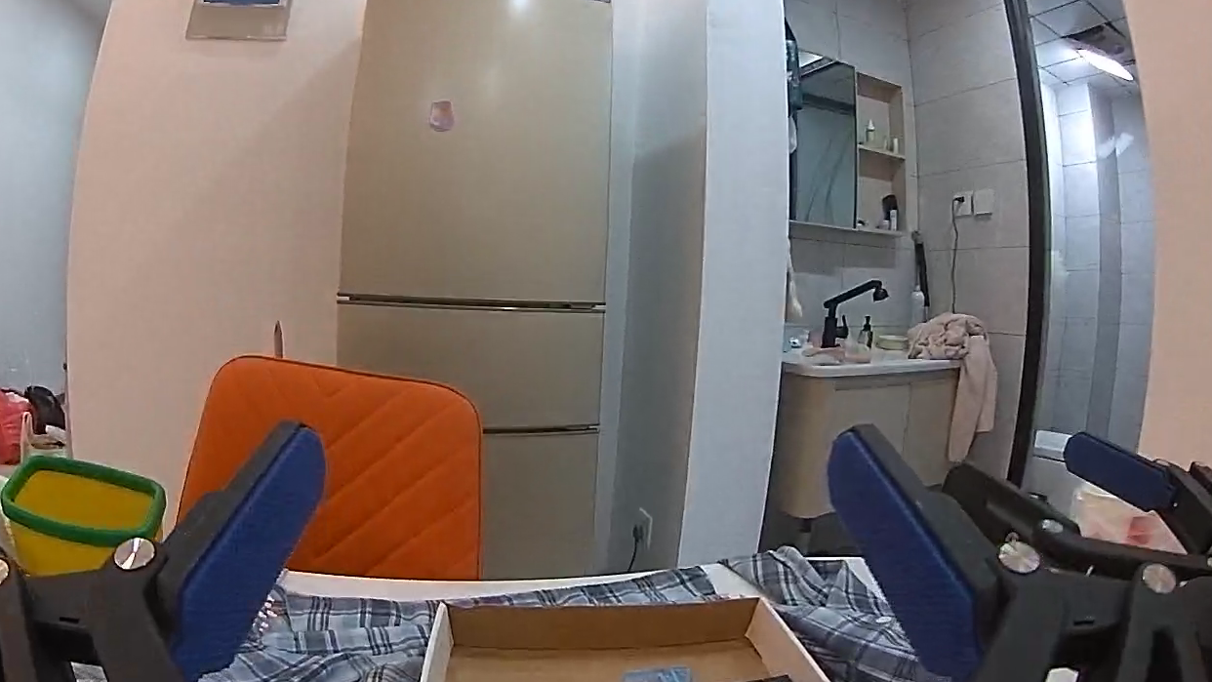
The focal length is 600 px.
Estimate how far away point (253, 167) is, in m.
1.450
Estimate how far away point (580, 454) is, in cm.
115.3
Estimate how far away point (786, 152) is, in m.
1.400
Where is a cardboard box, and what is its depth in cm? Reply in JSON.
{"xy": [523, 651], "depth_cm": 36.0}
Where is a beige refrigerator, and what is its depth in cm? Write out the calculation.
Position in the image: (474, 206)
Endpoints: (342, 240), (606, 251)
Apparent size = √((606 − 342)² + (251 − 240)²) = 264 px
Real size ≈ 50.7 cm
Depth = focal length × real size / apparent size = 600 × 50.7 / 264 = 115.2 cm
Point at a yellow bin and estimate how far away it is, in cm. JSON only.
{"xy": [116, 510], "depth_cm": 34.7}
